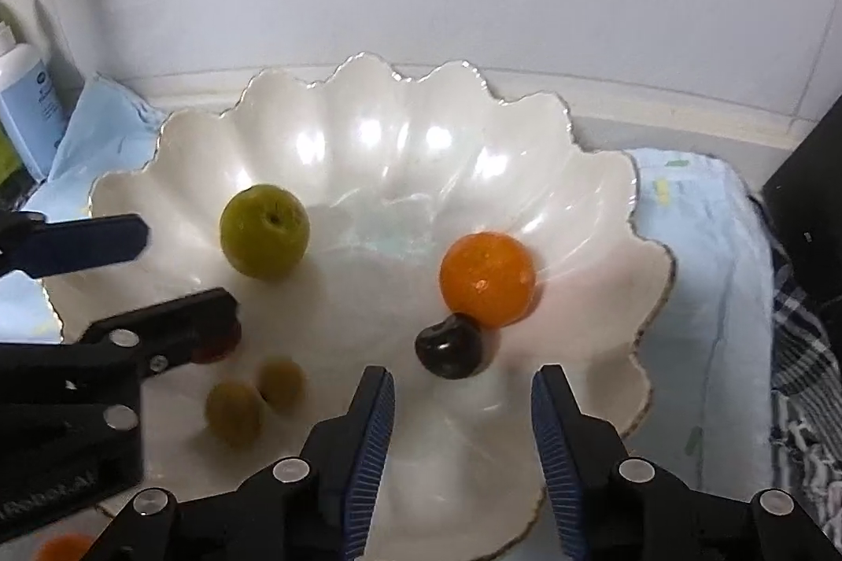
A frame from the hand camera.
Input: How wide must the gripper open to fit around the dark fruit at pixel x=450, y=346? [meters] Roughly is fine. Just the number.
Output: 0.03
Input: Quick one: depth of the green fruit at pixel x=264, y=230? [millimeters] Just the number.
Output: 219
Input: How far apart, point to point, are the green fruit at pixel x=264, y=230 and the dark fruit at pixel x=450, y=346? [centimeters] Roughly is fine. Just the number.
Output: 10
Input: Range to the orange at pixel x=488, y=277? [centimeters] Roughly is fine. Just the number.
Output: 21
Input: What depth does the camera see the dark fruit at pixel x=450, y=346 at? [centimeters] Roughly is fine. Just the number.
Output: 20
